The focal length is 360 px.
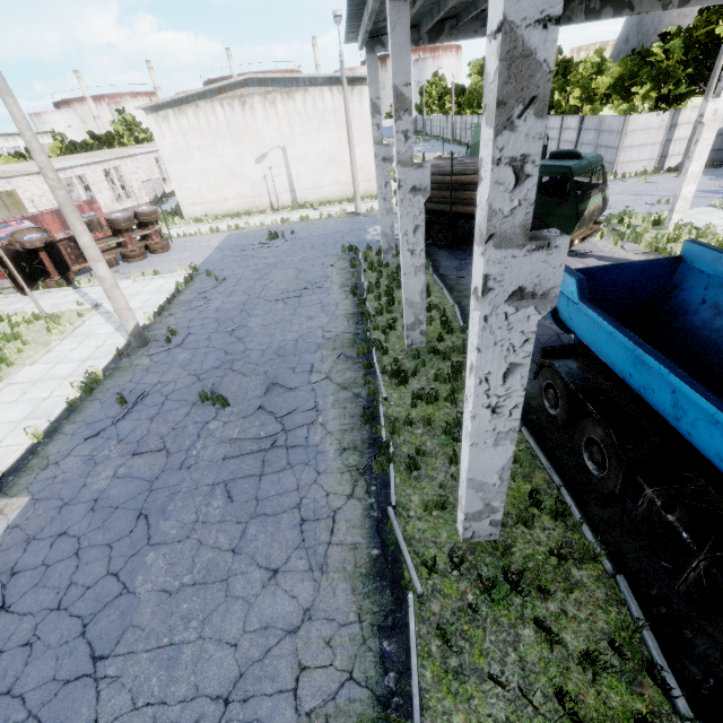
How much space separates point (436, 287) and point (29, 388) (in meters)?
14.3

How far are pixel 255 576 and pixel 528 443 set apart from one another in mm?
5693

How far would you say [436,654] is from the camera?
15.7 feet

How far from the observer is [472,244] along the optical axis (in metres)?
17.9

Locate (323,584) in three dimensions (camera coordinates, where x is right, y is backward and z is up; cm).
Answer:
(-59, -560, -346)

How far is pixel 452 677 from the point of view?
4582mm

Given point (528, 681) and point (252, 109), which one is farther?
point (252, 109)

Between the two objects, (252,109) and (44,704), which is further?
(252,109)

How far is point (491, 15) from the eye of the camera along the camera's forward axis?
2504 mm

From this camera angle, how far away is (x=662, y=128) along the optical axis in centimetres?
2464

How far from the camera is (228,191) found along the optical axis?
29516 mm

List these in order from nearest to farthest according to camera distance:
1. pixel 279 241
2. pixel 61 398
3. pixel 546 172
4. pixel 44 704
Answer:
pixel 44 704
pixel 61 398
pixel 546 172
pixel 279 241

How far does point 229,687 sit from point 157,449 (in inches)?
211

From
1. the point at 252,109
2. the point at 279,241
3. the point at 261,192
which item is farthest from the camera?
the point at 261,192

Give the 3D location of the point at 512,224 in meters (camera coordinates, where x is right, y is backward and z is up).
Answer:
(1.29, -3.10, 1.18)

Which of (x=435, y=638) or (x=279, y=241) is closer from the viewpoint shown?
(x=435, y=638)

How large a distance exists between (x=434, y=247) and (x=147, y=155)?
43740 mm

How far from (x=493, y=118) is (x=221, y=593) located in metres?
7.04

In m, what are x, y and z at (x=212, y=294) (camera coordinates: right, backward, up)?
(-6.73, -16.38, 3.04)

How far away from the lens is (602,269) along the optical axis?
7.09 m

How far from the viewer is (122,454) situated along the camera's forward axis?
856cm

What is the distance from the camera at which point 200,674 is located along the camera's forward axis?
4898 mm

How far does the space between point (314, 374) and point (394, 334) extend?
9.82ft
